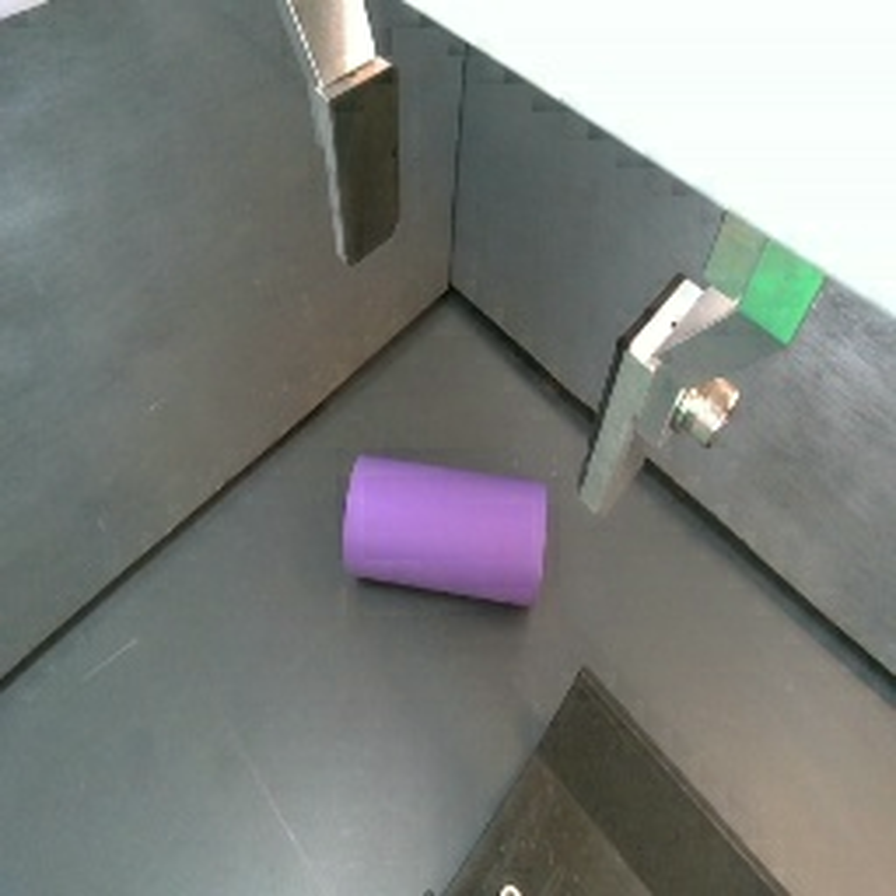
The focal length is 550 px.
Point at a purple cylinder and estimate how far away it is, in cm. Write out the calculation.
Location: (407, 523)
Endpoints: (344, 514), (545, 546)
Size in pixels = sqrt((545 - 344)^2 + (546 - 514)^2) = 204 px
Actual size ≈ 10.0 cm
Depth = focal length * actual size / size in pixels = 550 * 10.0 / 204 = 27.0 cm
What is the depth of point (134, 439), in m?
0.304
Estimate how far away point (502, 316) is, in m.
0.386
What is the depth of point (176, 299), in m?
0.311
